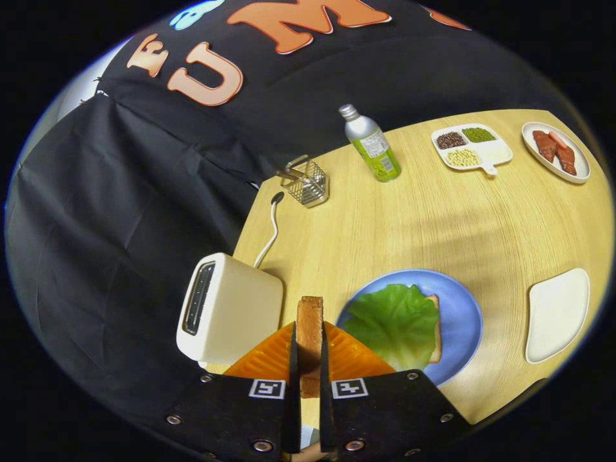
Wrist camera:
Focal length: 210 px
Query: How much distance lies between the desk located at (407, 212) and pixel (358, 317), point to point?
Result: about 0.223 m
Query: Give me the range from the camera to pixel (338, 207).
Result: about 0.466 m
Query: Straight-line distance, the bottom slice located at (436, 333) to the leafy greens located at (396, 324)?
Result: about 0.056 m
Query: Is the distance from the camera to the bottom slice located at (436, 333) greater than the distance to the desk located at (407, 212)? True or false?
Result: false
